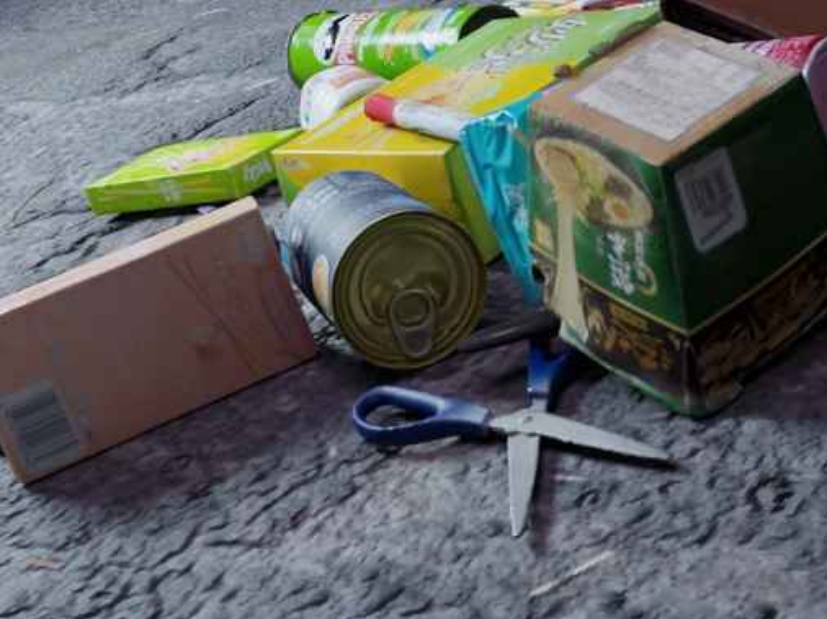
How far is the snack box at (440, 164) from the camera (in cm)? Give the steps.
Opposite edges: (290, 201), (607, 9)
True span across the line of sight ≈ 22.0 cm
Span in the image = √((607 − 290)² + (201 − 9)²) = 371 px
Focal length ≈ 1500 px
Distance = focal length × true span ÷ span in the image = 1500 × 22.0 ÷ 371 = 88.9 cm
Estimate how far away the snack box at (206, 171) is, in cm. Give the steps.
Opposite edges: (85, 189), (273, 166)
True span across the line of sight ≈ 13.9 cm
Span in the image = √((273 − 85)² + (189 − 166)²) = 189 px
Distance = focal length × true span ÷ span in the image = 1500 × 13.9 ÷ 189 = 110.3 cm
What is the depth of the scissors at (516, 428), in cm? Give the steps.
Opposite edges: (352, 408), (667, 460)
True span across the line of sight ≈ 13.1 cm
Span in the image = √((667 − 352)² + (460 − 408)²) = 319 px
Distance = focal length × true span ÷ span in the image = 1500 × 13.1 ÷ 319 = 61.6 cm
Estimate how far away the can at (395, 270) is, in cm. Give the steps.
Opposite edges: (300, 191), (456, 348)
True span across the line of sight ≈ 10.8 cm
Span in the image = √((456 − 300)² + (348 − 191)²) = 221 px
Distance = focal length × true span ÷ span in the image = 1500 × 10.8 ÷ 221 = 73.3 cm
